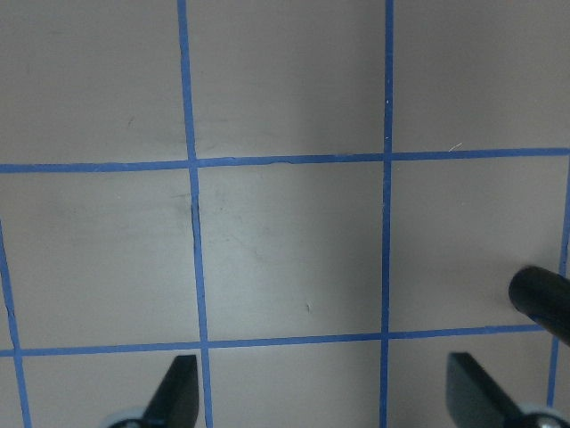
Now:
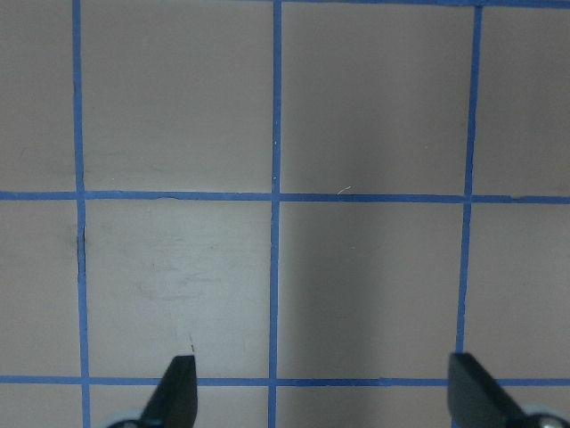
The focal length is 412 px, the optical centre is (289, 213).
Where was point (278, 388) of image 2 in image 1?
[390, 341]
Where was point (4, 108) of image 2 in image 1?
[109, 76]
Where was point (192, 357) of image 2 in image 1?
on the gripper
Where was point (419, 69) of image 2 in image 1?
[531, 20]
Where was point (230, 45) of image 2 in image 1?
[341, 0]
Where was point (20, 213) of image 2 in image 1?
[131, 184]
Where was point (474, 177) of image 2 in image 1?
out of view
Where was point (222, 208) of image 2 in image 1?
[334, 170]
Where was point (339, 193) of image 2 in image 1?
[450, 149]
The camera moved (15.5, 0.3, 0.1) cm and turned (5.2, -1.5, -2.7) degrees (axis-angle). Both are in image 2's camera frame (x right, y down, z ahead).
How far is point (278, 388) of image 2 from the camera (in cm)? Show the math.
In image 1: (390, 341)
Lens distortion: small
With the camera's turn undone = (390, 341) rotated by (-5.2, 1.5, 2.7) degrees = (398, 389)
Parallax in x = 398 − 278 = 120 px
Pixels from centre = 398 − 289 = 109 px
Depth = (focal length × move right − pixels from centre × move ahead) / parallax = (412 × 15.5 − 109 × 0.1) / 120 = (6386 − 10.9) / 120 = 6375.1 / 120 = 53.1 cm
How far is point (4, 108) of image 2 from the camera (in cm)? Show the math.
In image 1: (109, 76)
Lens distortion: small
With the camera's turn undone = (109, 76) rotated by (-5.2, 1.5, 2.7) degrees = (132, 110)
Parallax in x = 132 − 4 = 128 px
Pixels from centre = 132 − 289 = -157 px
Depth = (focal length × move right − pixels from centre × move ahead) / parallax = (412 × 15.5 − (-157) × 0.1) / 128 = (6386 − (-15.7)) / 128 = 6401.7 / 128 = 50.0 cm
